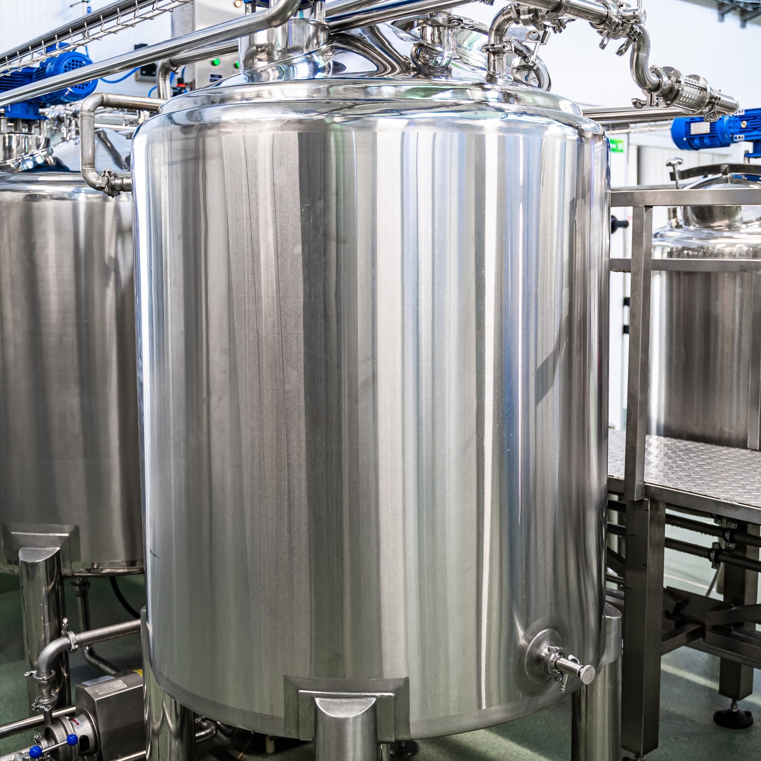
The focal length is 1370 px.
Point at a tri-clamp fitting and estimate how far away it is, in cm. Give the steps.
Location: (552, 660)
Endpoints: (522, 643), (590, 682)
Span in the image = √((590 - 522)² + (682 - 643)²) = 78 px
Real span ≈ 21.9 cm
Distance = focal length × real span / span in the image = 1370 × 21.9 / 78 = 384.7 cm
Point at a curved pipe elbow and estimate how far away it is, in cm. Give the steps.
Location: (89, 138)
Endpoints: (94, 189), (115, 94)
Span in the image = √((115 - 94)² + (189 - 94)²) = 97 px
Real span ≈ 30.1 cm
Distance = focal length × real span / span in the image = 1370 × 30.1 / 97 = 425.1 cm
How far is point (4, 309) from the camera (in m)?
5.14
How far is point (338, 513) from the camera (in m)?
3.60
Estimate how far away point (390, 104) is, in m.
3.53
